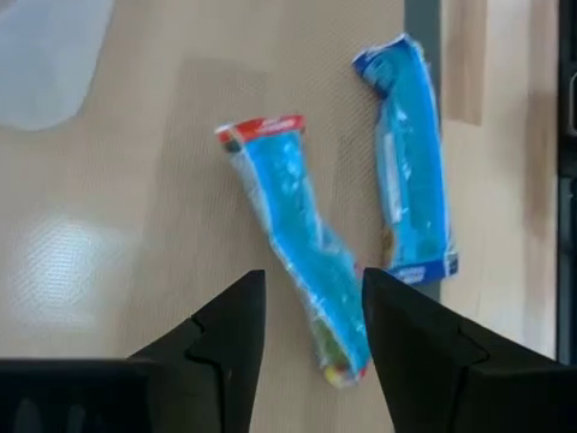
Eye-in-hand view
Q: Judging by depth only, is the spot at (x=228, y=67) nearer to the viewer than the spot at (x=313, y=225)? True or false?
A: False.
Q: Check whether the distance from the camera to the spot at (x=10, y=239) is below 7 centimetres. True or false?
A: False.
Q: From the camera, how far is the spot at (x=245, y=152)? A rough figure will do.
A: 17 centimetres.
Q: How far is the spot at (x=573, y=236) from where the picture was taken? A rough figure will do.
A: 24 centimetres.
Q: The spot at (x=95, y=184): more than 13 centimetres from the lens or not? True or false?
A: True.
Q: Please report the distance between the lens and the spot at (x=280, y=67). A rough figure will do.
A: 22 centimetres.
